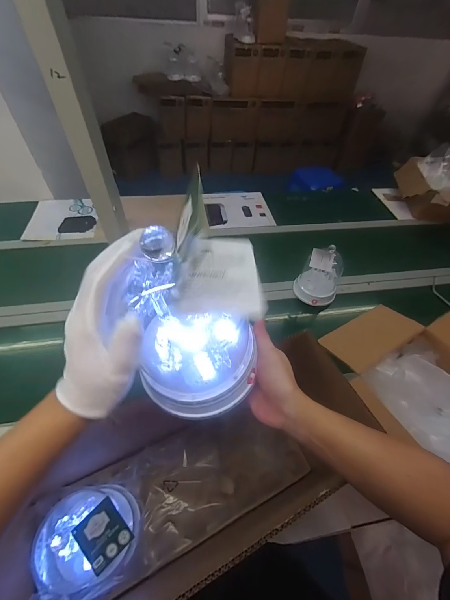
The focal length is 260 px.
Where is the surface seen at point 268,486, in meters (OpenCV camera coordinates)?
(0.096, 0.415, 0.584)

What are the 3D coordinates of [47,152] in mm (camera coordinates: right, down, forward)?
(-776, -644, 1142)

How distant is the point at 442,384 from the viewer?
0.598m

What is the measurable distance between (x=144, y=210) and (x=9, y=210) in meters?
0.754

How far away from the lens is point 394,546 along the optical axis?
774 mm

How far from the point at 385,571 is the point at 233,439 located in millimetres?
645

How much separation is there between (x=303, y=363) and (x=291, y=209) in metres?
1.107

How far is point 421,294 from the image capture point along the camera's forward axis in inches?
42.78

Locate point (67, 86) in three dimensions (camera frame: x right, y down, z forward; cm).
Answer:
(-24.8, -33.7, 41.3)

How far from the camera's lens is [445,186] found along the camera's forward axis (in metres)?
1.307

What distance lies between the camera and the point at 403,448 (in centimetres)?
31.1

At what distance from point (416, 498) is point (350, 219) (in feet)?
4.147

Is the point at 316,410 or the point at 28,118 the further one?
the point at 28,118

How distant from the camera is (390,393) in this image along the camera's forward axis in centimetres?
53.4

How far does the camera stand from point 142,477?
551 mm

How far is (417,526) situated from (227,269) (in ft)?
1.116

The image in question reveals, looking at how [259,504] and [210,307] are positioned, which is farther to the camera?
[259,504]

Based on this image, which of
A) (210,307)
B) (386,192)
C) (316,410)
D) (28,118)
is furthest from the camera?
(386,192)

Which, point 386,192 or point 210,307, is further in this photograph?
point 386,192

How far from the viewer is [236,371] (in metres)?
0.293

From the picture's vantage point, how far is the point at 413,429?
0.532 meters

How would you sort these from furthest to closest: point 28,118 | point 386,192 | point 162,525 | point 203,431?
point 386,192 → point 28,118 → point 203,431 → point 162,525

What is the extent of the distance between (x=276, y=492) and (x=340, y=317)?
0.600 meters
